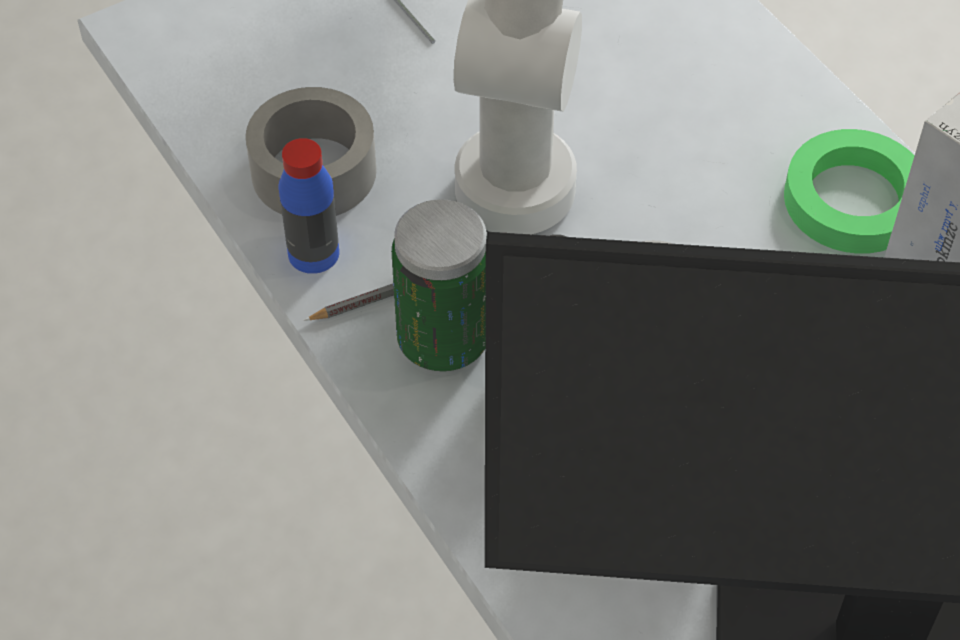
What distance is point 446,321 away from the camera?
132.3cm

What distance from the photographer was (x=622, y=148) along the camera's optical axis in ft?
4.99

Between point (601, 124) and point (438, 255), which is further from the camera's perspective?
point (601, 124)

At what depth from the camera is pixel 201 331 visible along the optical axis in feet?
8.42

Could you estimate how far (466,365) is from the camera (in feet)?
4.52

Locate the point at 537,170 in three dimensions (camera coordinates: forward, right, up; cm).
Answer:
(143.2, 4.6, 12.0)

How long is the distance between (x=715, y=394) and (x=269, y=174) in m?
0.58

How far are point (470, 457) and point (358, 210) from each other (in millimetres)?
259

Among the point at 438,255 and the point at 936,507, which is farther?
the point at 438,255

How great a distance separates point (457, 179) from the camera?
4.780 feet

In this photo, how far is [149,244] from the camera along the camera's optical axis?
104.78 inches

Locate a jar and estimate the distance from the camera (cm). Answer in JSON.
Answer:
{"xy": [440, 284], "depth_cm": 129.0}

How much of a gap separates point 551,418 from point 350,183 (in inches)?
19.80

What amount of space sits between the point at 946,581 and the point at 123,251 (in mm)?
1765

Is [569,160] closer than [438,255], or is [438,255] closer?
[438,255]

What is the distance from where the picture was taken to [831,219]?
144.2 centimetres

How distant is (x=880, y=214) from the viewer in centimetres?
144.5

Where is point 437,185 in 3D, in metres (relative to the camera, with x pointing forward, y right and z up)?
(1.495, -0.036, 0.113)
